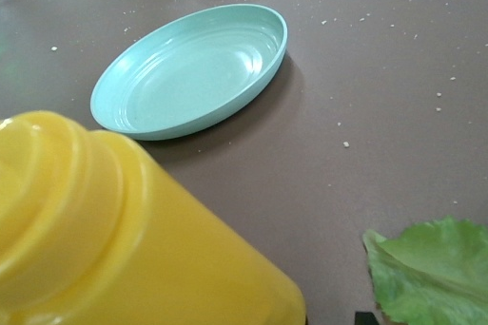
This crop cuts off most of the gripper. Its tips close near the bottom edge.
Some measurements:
Do I correct left or right to get aligned with the mint-green plate at pixel x=194, y=71? Return JSON.
Answer: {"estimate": "left"}
Looking at this photo, what's the depth of the mint-green plate at pixel x=194, y=71, in centimeters? Return JSON.
Answer: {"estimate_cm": 37.6}
Please give the horizontal and the vertical move that line up the jaws with the green lettuce leaf at pixel x=485, y=297. (in centimeters) Return JSON. Count right and down as positive.
Answer: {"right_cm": 10.4, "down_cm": -0.9}
